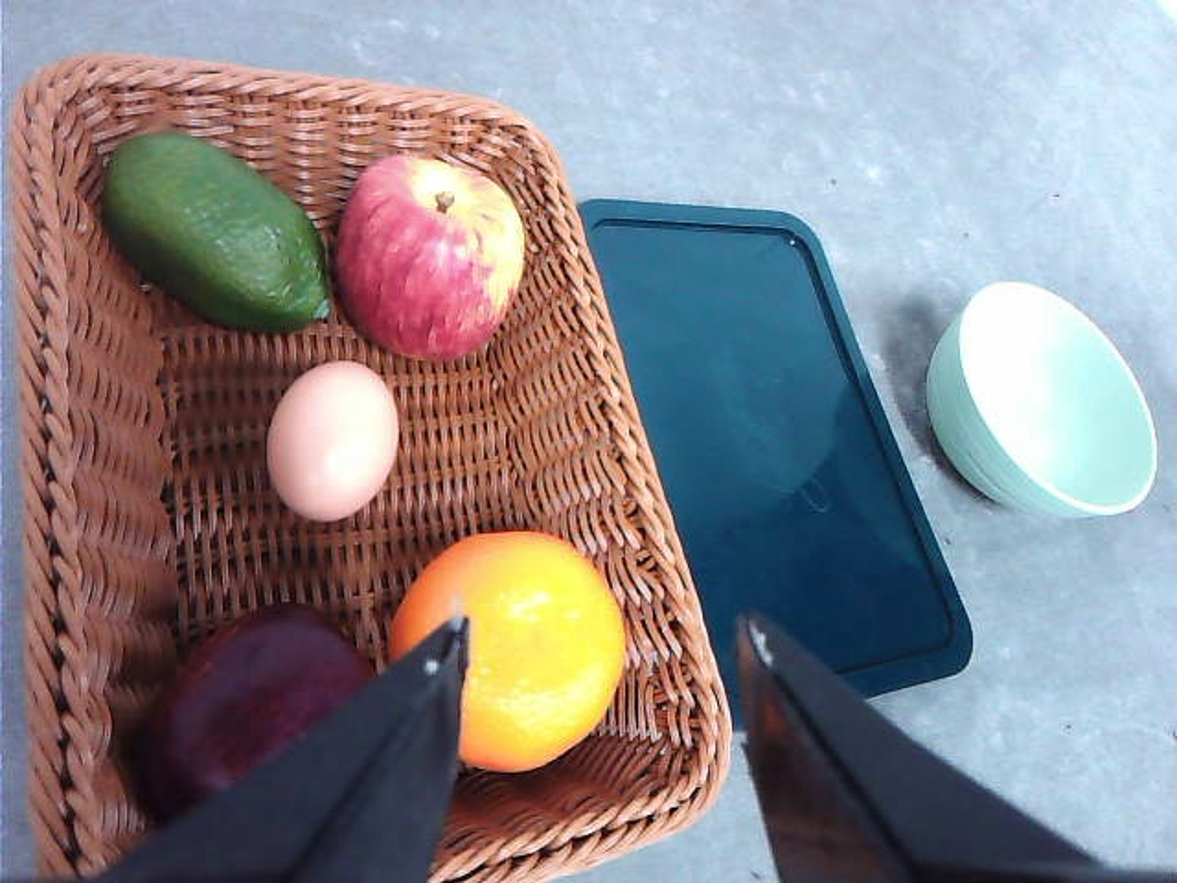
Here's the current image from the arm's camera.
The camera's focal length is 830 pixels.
> Facing the camera, which way do I nudge the dark purple fruit @ (241, 699) so it gets nearer the red apple, my right or left?
left
> If the red apple is tapped gently on its left side as the camera sees it, so it shifts a bit, are the dark purple fruit @ (241, 699) and the red apple closer together or further apart afterwards?
further apart
> With pixel rows counted downward from the top edge, which has the larger row number, the egg @ (333, 440) or the green avocado?
the egg
